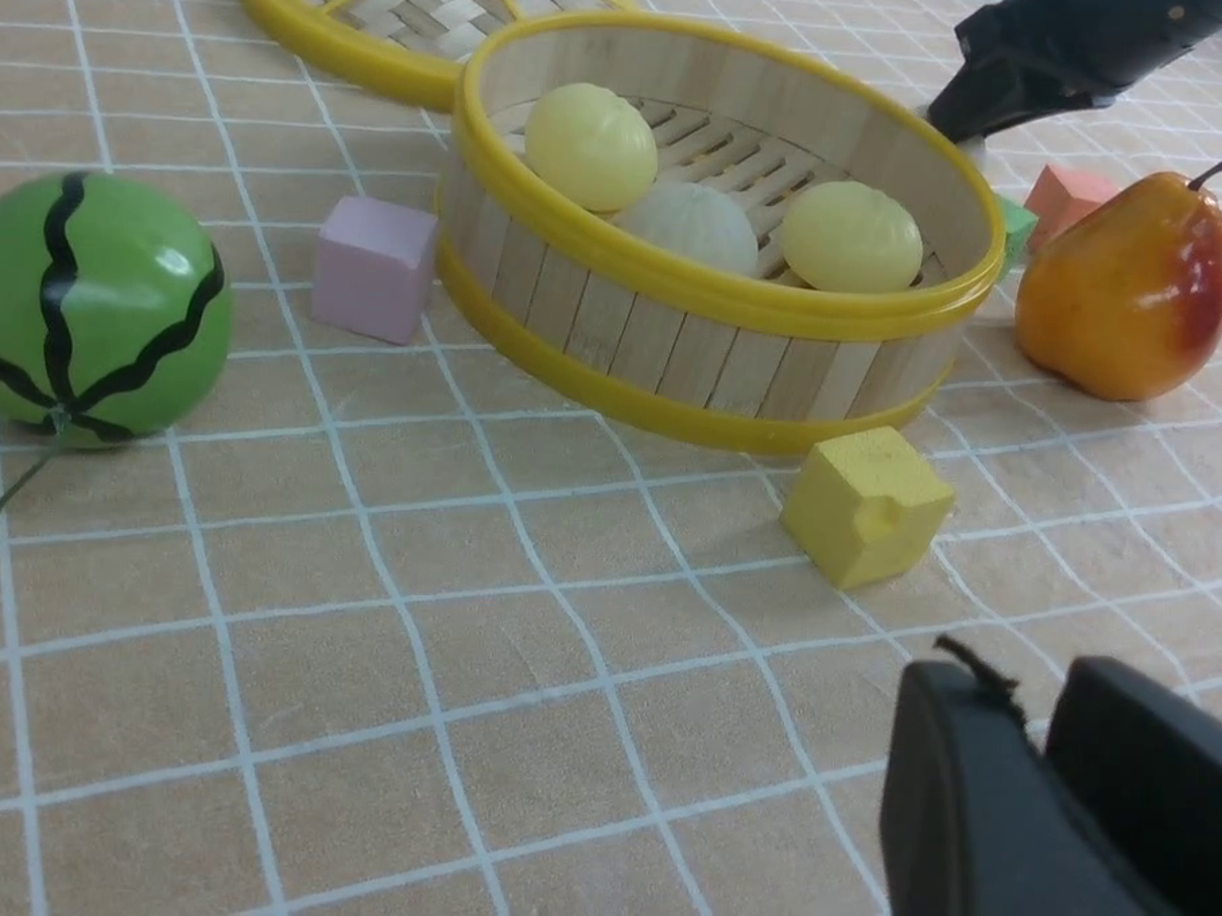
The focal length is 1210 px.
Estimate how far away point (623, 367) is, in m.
0.420
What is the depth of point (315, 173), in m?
0.506
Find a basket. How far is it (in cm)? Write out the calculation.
Location: (751, 365)
Opposite edges: (452, 151), (966, 322)
Size in the image = sqrt((966 - 452)^2 + (322 - 151)^2) = 542 px
True size: about 19.4 cm
Depth = focal length * true size / size in the image = 1210 * 19.4 / 542 = 43.3 cm
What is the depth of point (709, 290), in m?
0.391
